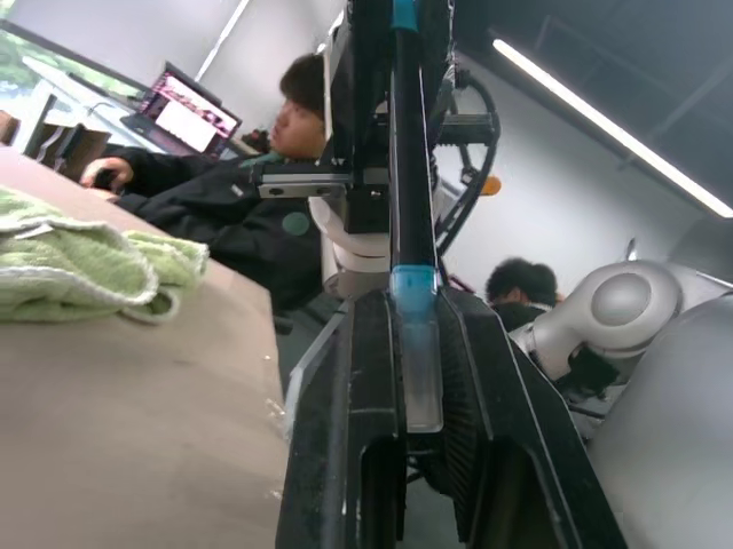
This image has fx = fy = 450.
Weighing the spot at column 553, row 415 against the spot at column 402, row 327 for camera distance, the nearer is the spot at column 553, row 415.
Weighing the spot at column 108, row 161 against the spot at column 706, row 527 for camera distance, the nearer is the spot at column 706, row 527.
Weighing the spot at column 222, row 384 against the spot at column 83, row 390 for camera distance, the nearer is the spot at column 83, row 390.
The scene depth at the spot at column 574, row 450 is 2 in.
As the crow flies, the spot at column 706, row 527 to the spot at column 574, row 450 is 10 in.
As the crow flies, the spot at column 222, row 384 to the spot at column 553, row 415 is 15 in.
